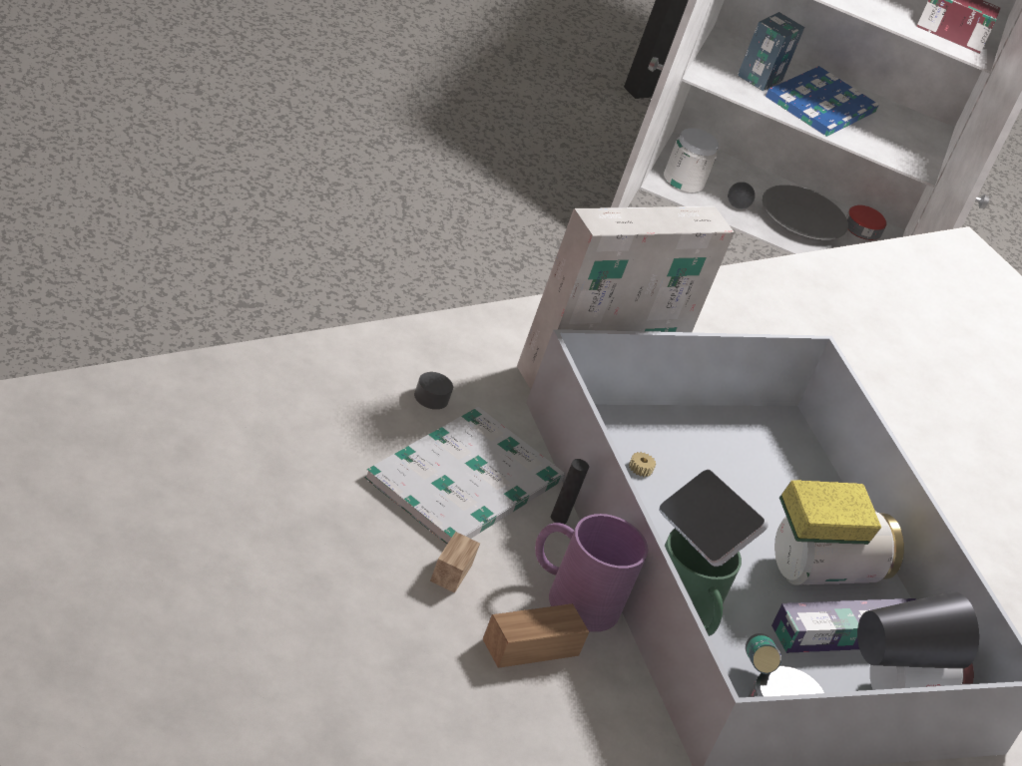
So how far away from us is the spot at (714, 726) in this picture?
About 2.21 m.
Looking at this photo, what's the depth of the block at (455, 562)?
About 2.34 m.
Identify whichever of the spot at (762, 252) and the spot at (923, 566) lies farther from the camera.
The spot at (762, 252).
